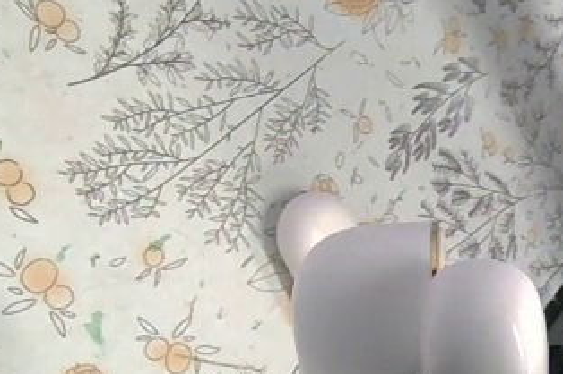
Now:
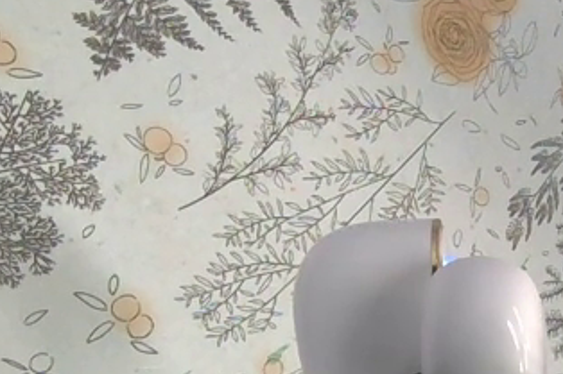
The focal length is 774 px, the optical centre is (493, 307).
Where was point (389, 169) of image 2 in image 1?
[279, 83]
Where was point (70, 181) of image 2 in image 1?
out of view
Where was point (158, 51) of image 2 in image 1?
out of view
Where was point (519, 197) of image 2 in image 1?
[399, 132]
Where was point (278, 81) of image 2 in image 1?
out of view
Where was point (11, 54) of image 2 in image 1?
out of view
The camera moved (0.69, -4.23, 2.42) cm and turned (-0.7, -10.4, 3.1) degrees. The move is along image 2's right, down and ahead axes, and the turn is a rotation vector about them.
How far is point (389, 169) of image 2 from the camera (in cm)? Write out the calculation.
Same point in image 1: (279, 83)
Lens distortion: small
Without the rotation = (279, 83) rotated by (0.7, 10.4, -3.1) degrees = (412, 88)
Disparity in y = 88 − 169 = -81 px
Pixels from centre = 88 − 307 = -219 px
Depth = (focal length × move down − pixels from centre × move ahead) / disparity = (774 × (-4.23) − (-219) × 2.42) / (-81) = (-3274.02 − (-529.98)) / (-81) = -2744.04 / (-81) = 33.9 cm
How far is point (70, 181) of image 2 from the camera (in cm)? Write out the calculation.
Same point in image 1: out of view, so can't triangulate
Depth ≈ 25.5 cm
